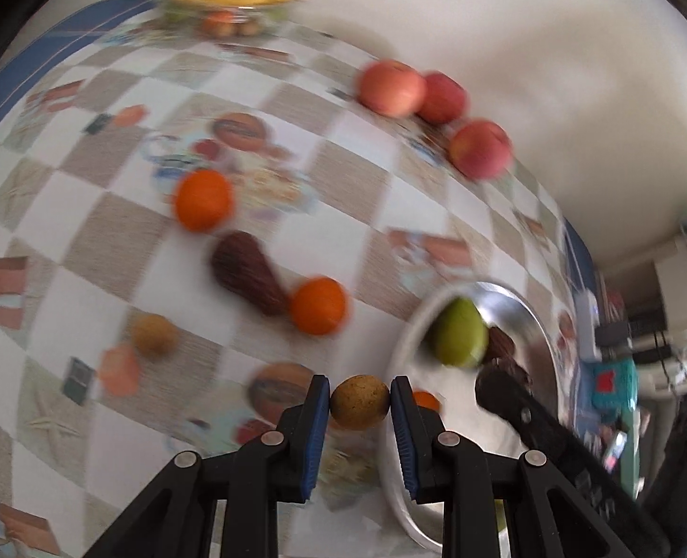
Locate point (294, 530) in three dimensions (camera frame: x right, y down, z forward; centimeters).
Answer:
(-3.3, 15.2, 12.6)

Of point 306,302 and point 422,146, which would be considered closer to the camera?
point 306,302

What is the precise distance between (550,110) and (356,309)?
1.465 ft

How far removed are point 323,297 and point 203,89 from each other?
0.22 meters

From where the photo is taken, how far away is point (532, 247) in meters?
0.33

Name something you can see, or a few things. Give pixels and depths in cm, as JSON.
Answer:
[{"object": "small tan fruit", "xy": [360, 402], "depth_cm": 10.6}]

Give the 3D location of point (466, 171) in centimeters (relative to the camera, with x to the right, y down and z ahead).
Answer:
(13.9, -12.7, 29.7)

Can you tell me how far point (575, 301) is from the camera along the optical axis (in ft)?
1.23

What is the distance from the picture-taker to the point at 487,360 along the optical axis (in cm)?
21.5

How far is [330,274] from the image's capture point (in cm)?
19.7

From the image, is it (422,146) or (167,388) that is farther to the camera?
(422,146)

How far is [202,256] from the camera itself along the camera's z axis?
164mm

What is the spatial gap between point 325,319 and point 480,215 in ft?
0.73

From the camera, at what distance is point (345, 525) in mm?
139

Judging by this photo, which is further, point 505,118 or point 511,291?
point 505,118

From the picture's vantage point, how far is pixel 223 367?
0.488 ft

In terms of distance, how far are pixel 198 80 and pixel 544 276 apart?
44.9 cm

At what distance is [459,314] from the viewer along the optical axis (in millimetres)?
194
